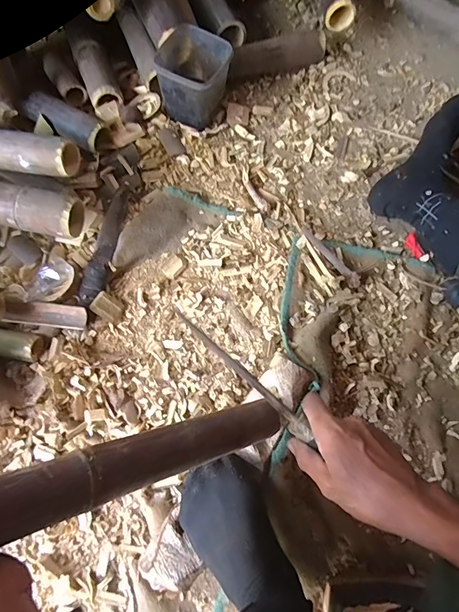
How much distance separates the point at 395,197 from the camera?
24.98 inches

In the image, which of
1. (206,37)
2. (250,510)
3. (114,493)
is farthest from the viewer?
(206,37)

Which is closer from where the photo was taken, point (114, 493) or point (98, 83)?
point (114, 493)

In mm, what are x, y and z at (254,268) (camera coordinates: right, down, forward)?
(42, -64, 646)

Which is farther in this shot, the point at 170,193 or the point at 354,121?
the point at 354,121

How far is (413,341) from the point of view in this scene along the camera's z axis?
60.9 cm

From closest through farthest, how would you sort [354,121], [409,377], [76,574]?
[76,574]
[409,377]
[354,121]

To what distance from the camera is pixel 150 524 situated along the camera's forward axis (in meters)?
0.52

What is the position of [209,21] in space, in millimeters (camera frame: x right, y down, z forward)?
(-40, -562, 740)

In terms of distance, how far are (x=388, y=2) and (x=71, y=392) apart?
1032 mm

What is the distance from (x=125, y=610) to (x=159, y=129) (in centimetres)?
76.8

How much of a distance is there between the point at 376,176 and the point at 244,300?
0.35 metres

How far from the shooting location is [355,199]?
2.288ft

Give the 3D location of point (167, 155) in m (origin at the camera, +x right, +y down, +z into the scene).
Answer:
(-0.117, -0.282, 0.705)

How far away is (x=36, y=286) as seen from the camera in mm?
603

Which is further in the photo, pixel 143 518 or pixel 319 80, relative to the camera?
pixel 319 80

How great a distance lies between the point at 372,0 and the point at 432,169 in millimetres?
533

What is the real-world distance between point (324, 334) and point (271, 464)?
8.33 inches

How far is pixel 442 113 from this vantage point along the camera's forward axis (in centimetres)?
62.4

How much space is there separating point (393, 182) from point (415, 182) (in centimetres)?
3.4

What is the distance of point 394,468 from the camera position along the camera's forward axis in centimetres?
34.4

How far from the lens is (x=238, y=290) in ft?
2.08

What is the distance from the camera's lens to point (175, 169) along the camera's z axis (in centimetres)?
70.5
